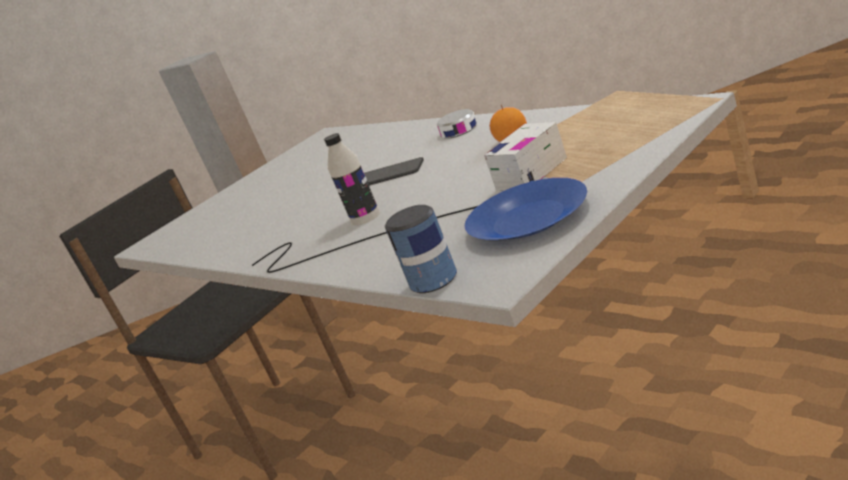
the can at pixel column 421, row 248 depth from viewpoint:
117 cm
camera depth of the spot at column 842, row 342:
213 cm
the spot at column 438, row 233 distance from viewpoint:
118 cm
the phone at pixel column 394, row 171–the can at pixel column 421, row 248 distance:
59 cm
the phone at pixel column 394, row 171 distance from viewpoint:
173 cm
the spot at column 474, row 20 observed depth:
375 cm
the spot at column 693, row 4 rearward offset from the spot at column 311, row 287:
248 cm
